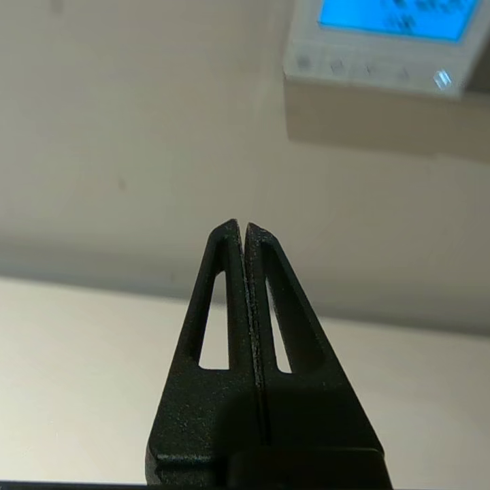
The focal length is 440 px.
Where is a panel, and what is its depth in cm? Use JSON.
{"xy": [389, 41], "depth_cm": 20.2}
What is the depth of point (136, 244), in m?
0.332
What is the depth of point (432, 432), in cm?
27.7
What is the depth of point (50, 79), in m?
0.249
